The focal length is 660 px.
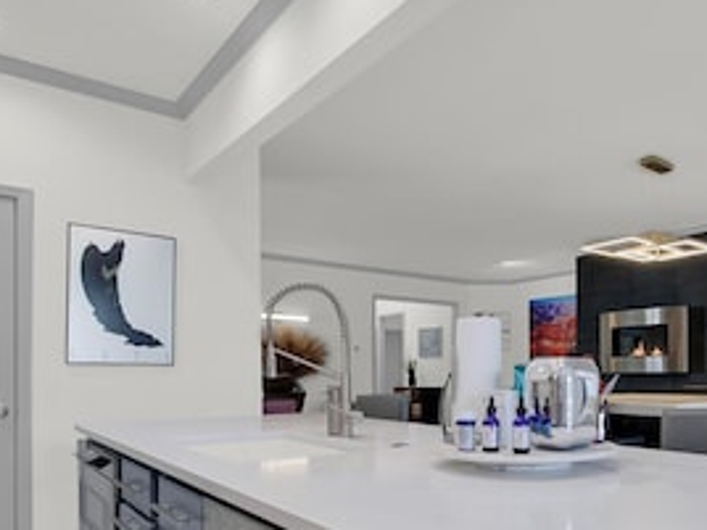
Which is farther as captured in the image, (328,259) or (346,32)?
(328,259)

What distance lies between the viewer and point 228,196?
4.56 meters

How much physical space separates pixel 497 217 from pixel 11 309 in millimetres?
4228

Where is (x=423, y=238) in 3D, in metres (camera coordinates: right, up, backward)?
(0.87, 0.28, -7.88)

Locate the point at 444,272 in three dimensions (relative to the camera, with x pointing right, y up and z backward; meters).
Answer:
(1.45, -0.14, -10.18)

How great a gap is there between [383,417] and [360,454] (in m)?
1.43

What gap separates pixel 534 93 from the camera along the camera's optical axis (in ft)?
12.4

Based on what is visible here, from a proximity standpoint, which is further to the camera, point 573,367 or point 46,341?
point 46,341

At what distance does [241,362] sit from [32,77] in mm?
1777

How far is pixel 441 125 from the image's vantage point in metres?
4.41

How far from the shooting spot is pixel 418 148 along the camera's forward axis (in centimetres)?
490

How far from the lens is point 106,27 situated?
12.0 ft

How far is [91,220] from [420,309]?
315 inches

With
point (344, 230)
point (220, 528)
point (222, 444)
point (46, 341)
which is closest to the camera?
point (220, 528)

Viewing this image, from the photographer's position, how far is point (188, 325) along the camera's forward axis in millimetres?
4325

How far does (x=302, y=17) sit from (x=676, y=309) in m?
5.33

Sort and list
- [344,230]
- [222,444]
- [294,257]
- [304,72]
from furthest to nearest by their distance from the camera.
[294,257] → [344,230] → [304,72] → [222,444]

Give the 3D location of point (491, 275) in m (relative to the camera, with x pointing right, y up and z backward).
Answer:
(2.20, -0.17, -10.30)

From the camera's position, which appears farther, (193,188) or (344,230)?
(344,230)

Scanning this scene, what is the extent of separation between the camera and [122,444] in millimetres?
2086

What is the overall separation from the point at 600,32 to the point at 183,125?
8.23 feet

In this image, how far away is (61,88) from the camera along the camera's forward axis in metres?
4.25

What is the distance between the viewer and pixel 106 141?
14.2ft
